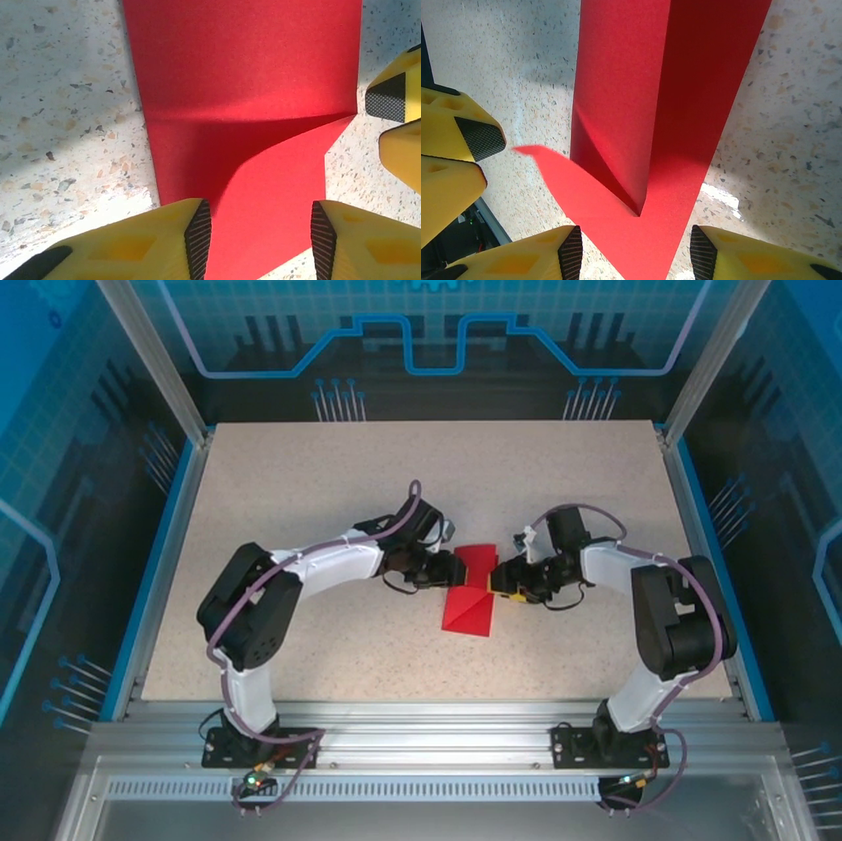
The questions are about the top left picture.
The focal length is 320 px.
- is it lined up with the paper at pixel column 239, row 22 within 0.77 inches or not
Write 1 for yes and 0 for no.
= 0
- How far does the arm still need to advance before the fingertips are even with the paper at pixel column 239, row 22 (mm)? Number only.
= 72
